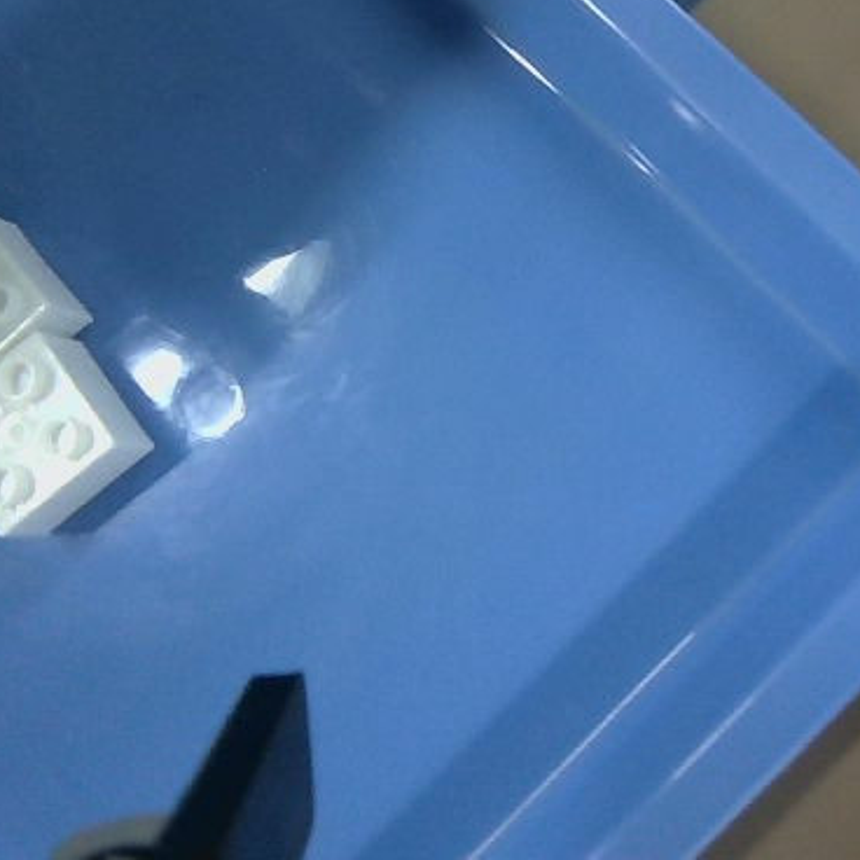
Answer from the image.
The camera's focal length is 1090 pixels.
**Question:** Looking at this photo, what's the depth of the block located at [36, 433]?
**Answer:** 0.230 m

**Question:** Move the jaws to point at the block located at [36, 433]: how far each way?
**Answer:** left: 0.121 m, up: 0.021 m

